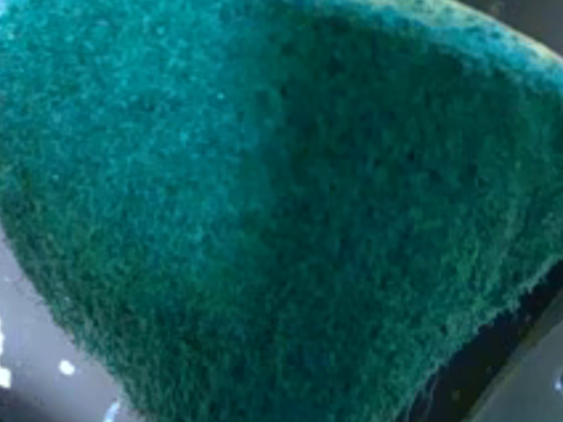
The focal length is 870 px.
depth of the surface at <399, 343> ... 6.6 centimetres
depth reading for the surface at <211, 102> ... 6.0 centimetres
camera-to-surface at <383, 179> distance ... 6.2 centimetres
the surface at <181, 274> observed depth ... 6.3 centimetres
the surface at <497, 248> depth value ... 6.7 centimetres
the surface at <362, 274> distance from viewpoint ... 6.3 centimetres
range the surface at <383, 179> to the surface at <181, 274> ... 1.6 centimetres
